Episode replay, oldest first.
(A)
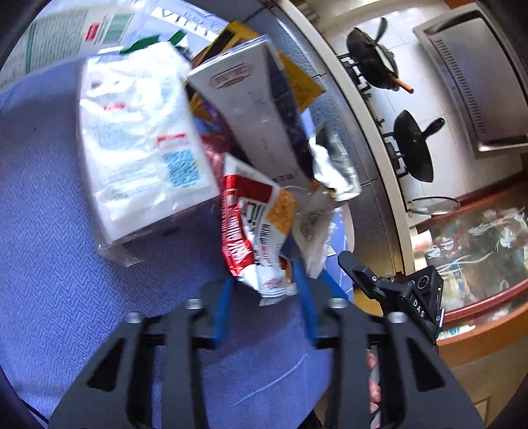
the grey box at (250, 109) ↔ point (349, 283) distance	27.8 cm.
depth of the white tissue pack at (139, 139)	6.3 cm.
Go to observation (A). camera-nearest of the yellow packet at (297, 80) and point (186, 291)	Point (186, 291).
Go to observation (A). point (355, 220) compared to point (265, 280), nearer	Point (265, 280).
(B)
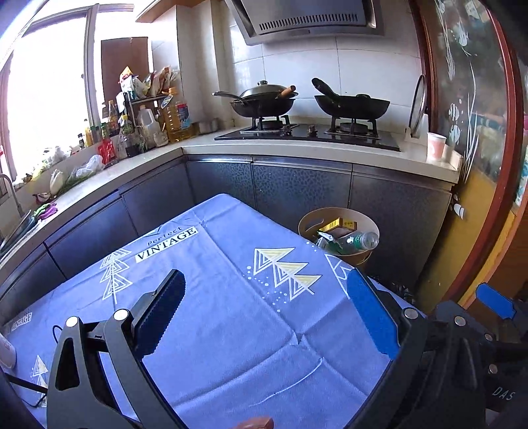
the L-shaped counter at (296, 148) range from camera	63.2 cm.
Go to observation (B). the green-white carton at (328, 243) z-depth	47.8 cm.
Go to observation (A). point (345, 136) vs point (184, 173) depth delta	46.5 cm.
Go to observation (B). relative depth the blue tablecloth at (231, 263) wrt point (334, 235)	-14.0 cm.
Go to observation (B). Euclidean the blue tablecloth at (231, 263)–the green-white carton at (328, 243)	24.1 cm.
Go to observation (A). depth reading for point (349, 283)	27.9 cm.
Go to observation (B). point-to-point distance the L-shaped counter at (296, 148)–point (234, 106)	41.7 cm.
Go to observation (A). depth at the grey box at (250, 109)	9.3 cm.
